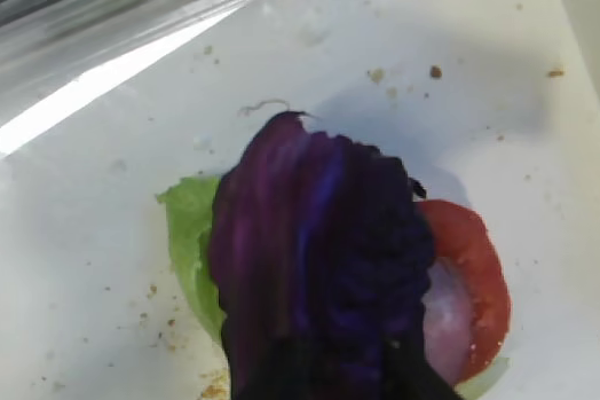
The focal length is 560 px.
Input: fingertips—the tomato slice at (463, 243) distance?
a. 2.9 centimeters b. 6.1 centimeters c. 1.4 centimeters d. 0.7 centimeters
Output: b
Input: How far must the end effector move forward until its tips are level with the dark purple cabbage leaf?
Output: 1.3 centimeters
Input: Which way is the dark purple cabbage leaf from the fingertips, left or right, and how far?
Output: 0.5 centimeters left
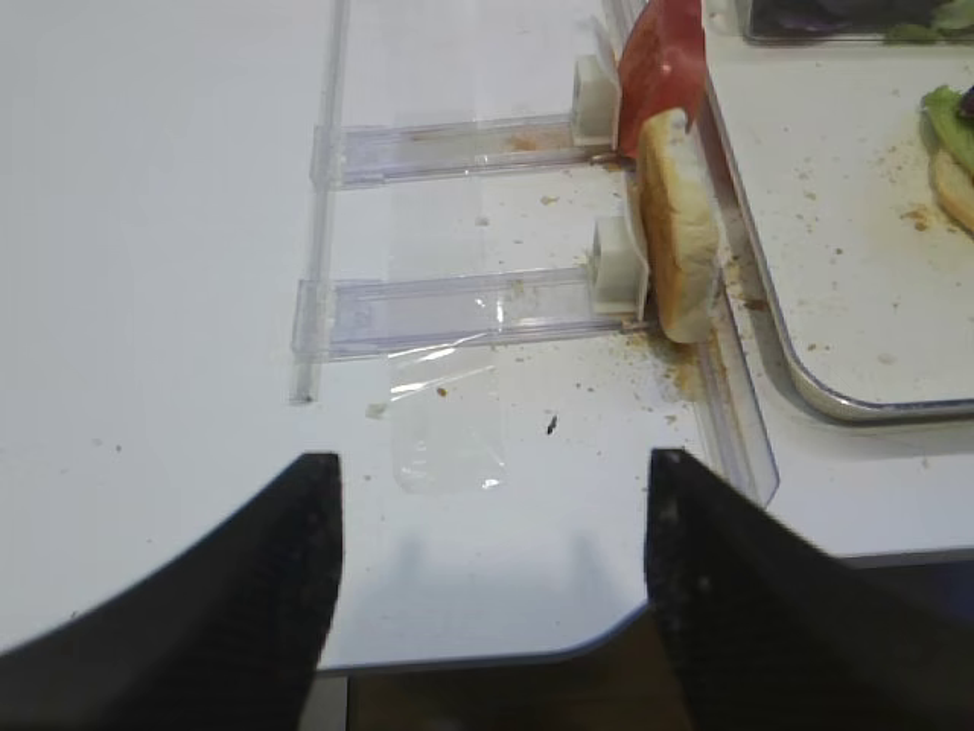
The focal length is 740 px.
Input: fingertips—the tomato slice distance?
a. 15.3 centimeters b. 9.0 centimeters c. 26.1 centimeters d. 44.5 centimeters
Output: c
